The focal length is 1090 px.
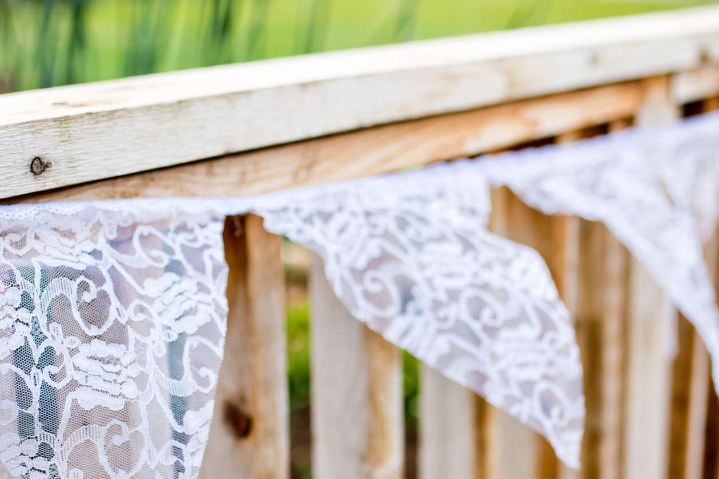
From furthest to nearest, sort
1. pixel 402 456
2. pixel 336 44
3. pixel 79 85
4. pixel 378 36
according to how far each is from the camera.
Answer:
pixel 336 44 → pixel 378 36 → pixel 402 456 → pixel 79 85

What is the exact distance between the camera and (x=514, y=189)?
1.21m

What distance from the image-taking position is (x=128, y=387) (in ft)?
2.55

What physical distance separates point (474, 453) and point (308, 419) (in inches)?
44.3

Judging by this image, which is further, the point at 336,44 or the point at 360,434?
the point at 336,44

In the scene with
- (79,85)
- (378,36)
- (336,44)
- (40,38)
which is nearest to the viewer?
(79,85)

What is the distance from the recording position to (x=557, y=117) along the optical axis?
1.34 meters

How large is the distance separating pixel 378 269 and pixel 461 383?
0.21 metres

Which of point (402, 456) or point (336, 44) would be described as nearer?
point (402, 456)

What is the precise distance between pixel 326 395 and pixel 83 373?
433 millimetres

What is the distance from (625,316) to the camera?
1.59m

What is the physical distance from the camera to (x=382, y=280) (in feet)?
3.31

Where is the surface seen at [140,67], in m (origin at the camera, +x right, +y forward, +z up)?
(-0.31, 1.54, 0.24)

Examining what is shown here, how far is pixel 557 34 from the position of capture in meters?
1.46

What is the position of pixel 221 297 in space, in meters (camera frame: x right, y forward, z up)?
(-0.11, 0.86, -0.05)

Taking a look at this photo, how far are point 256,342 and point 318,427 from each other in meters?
0.18

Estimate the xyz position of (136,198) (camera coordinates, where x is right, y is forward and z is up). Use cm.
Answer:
(-17, 85, 3)

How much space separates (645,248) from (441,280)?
0.36 m

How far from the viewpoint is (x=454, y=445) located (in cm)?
132

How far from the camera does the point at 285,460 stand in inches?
42.3

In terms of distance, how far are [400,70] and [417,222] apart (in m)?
0.15

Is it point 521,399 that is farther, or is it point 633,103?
point 633,103

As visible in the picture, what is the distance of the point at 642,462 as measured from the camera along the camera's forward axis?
162cm
